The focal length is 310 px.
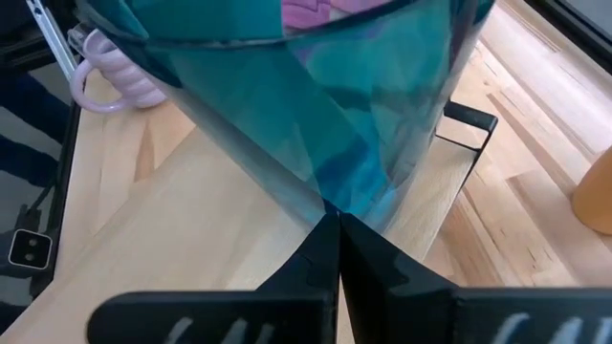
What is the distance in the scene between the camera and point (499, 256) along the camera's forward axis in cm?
30.6

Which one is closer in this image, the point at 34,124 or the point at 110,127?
the point at 110,127

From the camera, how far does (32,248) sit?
36.7cm

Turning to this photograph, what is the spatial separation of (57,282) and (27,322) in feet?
0.09

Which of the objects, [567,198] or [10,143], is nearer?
[567,198]

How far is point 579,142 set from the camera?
345 millimetres

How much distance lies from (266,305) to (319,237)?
1.94 inches

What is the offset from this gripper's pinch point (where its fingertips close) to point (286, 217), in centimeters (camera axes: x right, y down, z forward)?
(-2.7, 1.0, 9.5)

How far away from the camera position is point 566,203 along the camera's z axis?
1.041 feet

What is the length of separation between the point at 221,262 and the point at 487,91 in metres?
0.39

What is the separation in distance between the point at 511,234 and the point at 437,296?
0.33 m

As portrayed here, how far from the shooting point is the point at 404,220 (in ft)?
0.62

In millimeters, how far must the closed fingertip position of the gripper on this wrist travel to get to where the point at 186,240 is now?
140

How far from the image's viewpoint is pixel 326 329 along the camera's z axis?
36 millimetres

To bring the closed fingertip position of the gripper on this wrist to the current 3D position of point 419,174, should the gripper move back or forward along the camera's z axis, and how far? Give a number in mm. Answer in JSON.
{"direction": "forward", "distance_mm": 92}

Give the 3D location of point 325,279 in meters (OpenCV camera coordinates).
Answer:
(0.003, 0.021, 0.062)

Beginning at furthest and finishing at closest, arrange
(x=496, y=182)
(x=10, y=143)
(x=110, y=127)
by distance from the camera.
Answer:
(x=10, y=143)
(x=110, y=127)
(x=496, y=182)

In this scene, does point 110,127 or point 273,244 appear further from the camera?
point 110,127

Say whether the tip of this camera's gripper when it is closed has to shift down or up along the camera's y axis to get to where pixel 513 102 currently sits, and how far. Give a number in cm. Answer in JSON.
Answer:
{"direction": "up", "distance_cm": 10.7}

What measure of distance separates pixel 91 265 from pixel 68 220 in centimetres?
26.9

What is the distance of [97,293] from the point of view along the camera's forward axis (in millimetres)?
201

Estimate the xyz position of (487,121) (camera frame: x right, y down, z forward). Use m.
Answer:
(0.097, -0.029, 0.172)

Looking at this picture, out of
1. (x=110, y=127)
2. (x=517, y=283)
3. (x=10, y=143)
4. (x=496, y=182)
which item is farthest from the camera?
(x=10, y=143)

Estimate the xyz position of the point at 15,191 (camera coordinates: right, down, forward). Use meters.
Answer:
(-1.497, 0.092, 1.556)

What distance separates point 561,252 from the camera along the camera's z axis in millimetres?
297

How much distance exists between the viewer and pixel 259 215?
0.685ft

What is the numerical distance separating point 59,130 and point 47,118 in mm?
82
